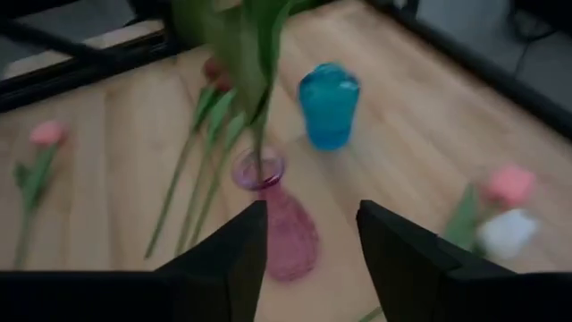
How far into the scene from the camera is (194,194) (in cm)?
34.9

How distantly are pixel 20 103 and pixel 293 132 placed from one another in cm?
49.2

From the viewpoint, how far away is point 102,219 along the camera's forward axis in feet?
1.12

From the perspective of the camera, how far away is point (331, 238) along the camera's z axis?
297 mm

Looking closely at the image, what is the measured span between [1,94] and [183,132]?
37.7 cm

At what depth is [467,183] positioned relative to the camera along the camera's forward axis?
0.32 m

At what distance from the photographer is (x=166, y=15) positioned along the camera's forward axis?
1.689ft

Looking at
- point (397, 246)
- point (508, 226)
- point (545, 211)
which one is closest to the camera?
point (397, 246)

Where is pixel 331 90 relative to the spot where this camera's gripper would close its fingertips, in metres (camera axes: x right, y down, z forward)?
(0.035, -0.095, 0.201)

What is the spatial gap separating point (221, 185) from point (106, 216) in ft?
0.46

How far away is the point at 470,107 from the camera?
0.38m

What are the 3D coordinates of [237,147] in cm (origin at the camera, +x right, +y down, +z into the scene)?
(-6.8, -2.1, 38.6)

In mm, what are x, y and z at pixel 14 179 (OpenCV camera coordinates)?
(-378, 23, 397)

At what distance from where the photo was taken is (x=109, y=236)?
0.33m

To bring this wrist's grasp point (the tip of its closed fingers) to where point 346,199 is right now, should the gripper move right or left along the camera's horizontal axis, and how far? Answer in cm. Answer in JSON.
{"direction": "right", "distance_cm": 5.3}

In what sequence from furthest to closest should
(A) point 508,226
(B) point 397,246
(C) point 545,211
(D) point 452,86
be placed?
1. (D) point 452,86
2. (C) point 545,211
3. (A) point 508,226
4. (B) point 397,246

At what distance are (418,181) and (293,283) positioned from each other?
177mm

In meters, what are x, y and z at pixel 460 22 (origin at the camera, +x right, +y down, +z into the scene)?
(1.202, -0.978, 2.012)

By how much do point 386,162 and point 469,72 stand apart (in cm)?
20.9

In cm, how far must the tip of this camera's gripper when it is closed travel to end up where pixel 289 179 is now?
23.7

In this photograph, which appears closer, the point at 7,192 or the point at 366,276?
the point at 366,276

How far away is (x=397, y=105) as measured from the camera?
39.8cm

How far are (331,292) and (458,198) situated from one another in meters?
0.17

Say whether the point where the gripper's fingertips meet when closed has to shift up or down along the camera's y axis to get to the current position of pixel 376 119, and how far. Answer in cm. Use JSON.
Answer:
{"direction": "up", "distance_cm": 7.6}

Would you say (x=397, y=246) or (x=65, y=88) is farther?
(x=65, y=88)

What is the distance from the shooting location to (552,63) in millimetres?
1650

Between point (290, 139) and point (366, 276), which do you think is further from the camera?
point (290, 139)
